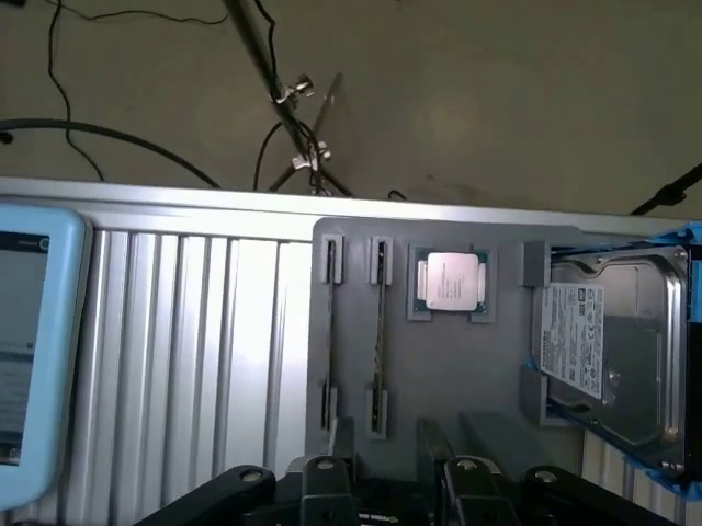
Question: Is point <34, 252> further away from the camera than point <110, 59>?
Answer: nope

